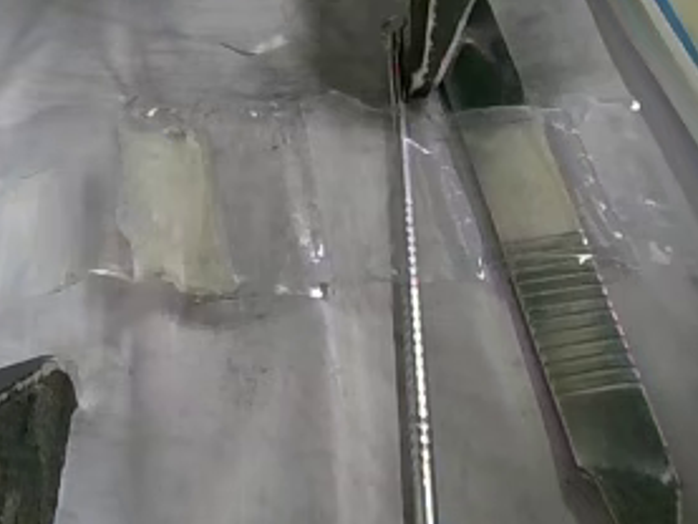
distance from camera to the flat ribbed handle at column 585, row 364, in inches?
around 4.2in
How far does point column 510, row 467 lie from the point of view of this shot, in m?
around 0.099m
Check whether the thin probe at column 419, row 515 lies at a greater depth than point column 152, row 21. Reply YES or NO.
NO
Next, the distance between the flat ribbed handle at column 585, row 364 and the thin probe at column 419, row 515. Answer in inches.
around 1.0in
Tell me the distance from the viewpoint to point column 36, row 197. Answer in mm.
around 119mm
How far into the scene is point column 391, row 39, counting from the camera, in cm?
around 14.3cm
